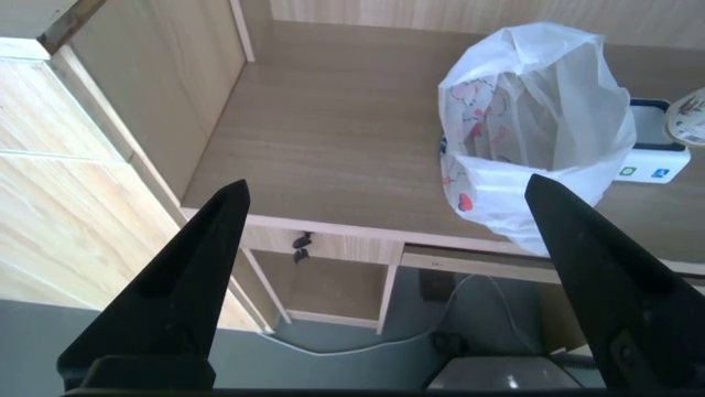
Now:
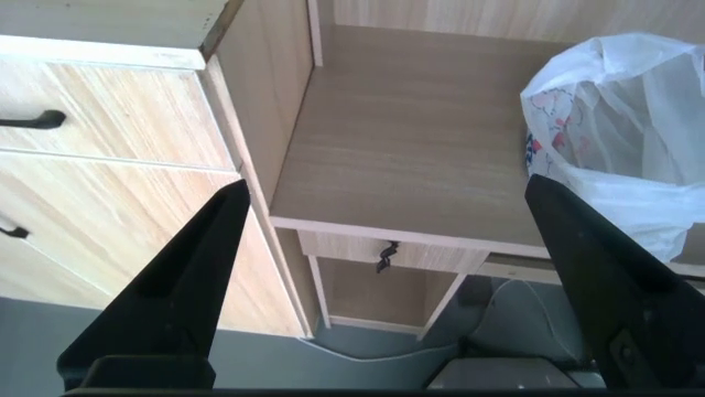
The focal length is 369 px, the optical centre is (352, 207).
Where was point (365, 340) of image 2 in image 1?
[325, 334]
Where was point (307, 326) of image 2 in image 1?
[263, 321]
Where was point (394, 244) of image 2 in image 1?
[307, 234]
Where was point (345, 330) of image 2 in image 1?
[306, 325]
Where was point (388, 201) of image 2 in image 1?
[299, 192]
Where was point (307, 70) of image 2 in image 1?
[238, 65]
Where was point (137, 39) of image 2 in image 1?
out of view
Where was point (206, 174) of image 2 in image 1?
[99, 165]
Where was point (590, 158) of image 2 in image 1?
[506, 147]
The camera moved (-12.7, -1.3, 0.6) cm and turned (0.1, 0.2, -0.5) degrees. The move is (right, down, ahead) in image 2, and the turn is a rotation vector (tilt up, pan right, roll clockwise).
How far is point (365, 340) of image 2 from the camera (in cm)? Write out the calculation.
Match in image 1: (325, 334)
Lens distortion: small
Without the rotation = (325, 334) rotated by (-0.1, -0.2, 0.5) degrees = (323, 335)
Parallax in x = 323 - 365 = -42 px
Pixels from centre = 323 - 352 = -29 px
Depth = (focal length × move right - pixels from centre × move ahead) / parallax = (369 × (-12.7) - (-29) × 0.6) / (-42) = (-4686.3 - (-17.4)) / (-42) = -4668.9 / (-42) = 111.2 cm
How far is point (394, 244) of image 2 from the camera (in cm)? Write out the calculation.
Match in image 1: (307, 234)
Lens distortion: small
Without the rotation = (307, 234) rotated by (-0.1, -0.2, 0.5) degrees = (305, 234)
Parallax in x = 305 - 394 = -89 px
Pixels from centre = 305 - 352 = -47 px
Depth = (focal length × move right - pixels from centre × move ahead) / parallax = (369 × (-12.7) - (-47) × 0.6) / (-89) = (-4686.3 - (-28.2)) / (-89) = -4658.1 / (-89) = 52.3 cm
